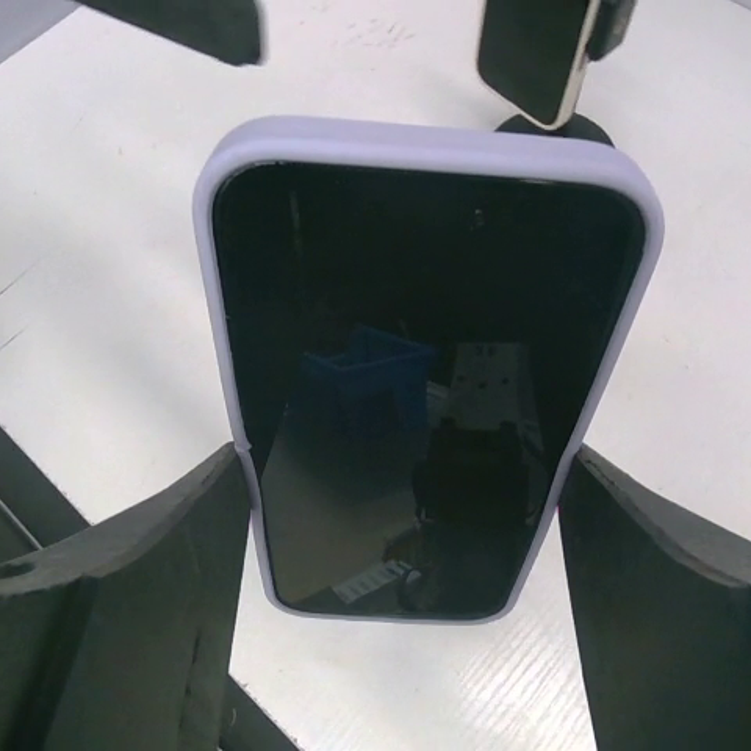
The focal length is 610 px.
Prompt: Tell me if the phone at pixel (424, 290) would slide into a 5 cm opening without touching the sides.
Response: No.

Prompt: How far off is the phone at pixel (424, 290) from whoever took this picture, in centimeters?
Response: 10

